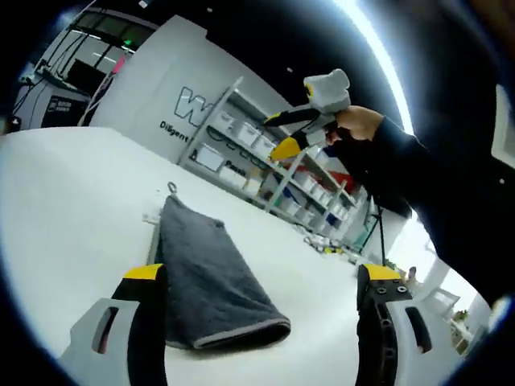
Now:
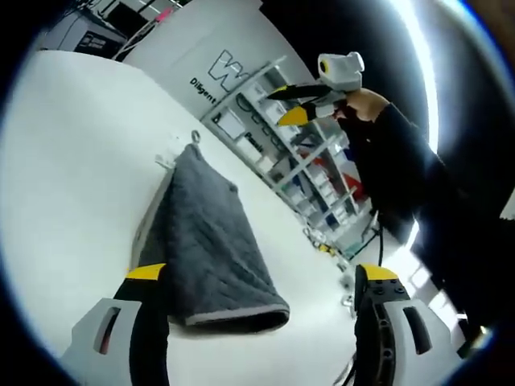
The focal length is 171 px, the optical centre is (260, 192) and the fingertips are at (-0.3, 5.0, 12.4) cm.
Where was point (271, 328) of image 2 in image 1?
[275, 340]
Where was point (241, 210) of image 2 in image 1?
[229, 242]
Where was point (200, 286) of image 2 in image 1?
[199, 316]
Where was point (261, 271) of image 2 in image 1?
[258, 293]
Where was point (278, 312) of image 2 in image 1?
[277, 325]
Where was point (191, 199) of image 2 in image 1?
[179, 248]
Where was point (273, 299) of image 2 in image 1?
[270, 316]
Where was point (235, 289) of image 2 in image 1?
[231, 314]
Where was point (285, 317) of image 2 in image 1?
[286, 328]
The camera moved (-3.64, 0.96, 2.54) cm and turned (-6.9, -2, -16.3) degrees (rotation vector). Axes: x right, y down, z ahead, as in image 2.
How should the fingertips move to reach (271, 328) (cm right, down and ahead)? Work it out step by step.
In image 1: (275, 340)
Lens distortion: too large to triangulate
Depth by eye: about 15.5 cm
Right of the camera: about 1.3 cm
Down from the camera: about 16.1 cm
Offset = (right, down, depth) - fingertips = (1.3, 16.1, 15.5) - (-0.3, 5.0, 12.4) = (1.6, 11.1, 3.1) cm
Between the fingers? no
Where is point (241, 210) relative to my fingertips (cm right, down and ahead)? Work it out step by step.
In image 1: (229, 242)
Lens distortion: too large to triangulate
Depth by eye: about 34.5 cm
Right of the camera: about -4.0 cm
Down from the camera: about 3.6 cm
Offset = (right, down, depth) - fingertips = (-4.0, 3.6, 34.5) - (-0.3, 5.0, 12.4) = (-3.7, -1.4, 22.1) cm
Between the fingers? no
